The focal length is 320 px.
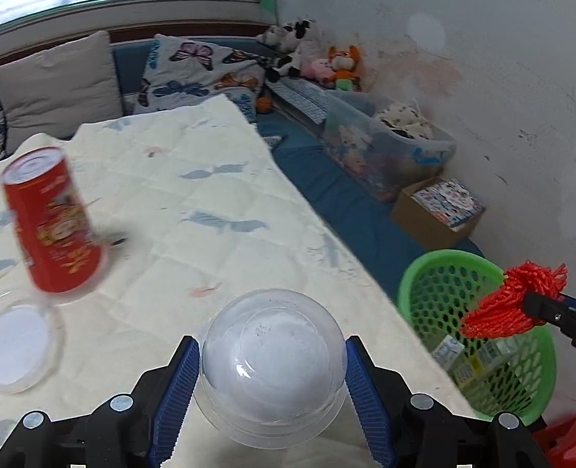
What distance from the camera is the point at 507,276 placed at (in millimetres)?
225

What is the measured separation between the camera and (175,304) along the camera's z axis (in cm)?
24.1

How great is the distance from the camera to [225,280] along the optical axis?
270 millimetres

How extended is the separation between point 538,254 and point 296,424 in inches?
39.11

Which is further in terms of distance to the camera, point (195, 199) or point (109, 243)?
point (195, 199)

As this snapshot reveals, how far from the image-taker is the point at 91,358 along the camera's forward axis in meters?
0.187

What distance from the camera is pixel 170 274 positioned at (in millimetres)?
263

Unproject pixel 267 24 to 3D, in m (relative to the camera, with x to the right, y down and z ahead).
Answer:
(-0.108, -1.385, 1.738)

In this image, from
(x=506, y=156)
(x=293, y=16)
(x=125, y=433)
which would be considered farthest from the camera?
(x=293, y=16)

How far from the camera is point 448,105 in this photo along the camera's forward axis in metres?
0.946

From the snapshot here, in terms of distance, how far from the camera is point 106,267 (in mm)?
254

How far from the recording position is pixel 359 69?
1.282 m

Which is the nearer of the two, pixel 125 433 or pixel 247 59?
pixel 125 433

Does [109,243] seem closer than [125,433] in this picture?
No

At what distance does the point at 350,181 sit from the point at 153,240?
86.2 cm

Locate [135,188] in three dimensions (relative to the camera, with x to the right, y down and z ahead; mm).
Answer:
(-184, -59, 351)

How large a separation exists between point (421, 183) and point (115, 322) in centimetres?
96.8

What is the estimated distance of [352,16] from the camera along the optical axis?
1.215 meters

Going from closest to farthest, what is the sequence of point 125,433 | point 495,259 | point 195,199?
point 125,433
point 195,199
point 495,259

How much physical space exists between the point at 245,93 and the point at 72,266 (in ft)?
4.566

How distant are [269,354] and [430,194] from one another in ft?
3.164

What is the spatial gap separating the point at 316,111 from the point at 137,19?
1498mm

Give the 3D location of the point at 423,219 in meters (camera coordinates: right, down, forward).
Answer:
(0.387, -0.046, 0.841)
